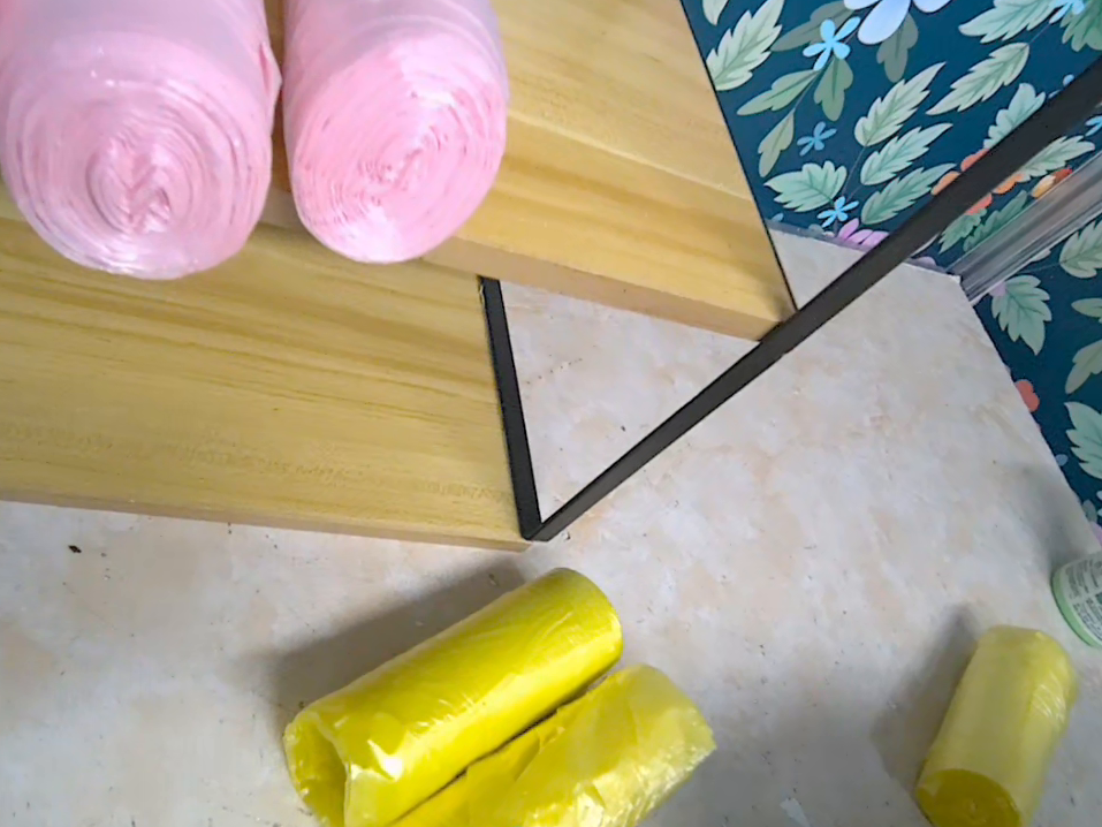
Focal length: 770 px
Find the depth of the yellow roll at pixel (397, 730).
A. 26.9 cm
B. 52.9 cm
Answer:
A
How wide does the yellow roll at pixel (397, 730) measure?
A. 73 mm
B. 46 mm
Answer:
B
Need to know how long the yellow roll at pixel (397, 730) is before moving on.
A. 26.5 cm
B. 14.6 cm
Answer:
B
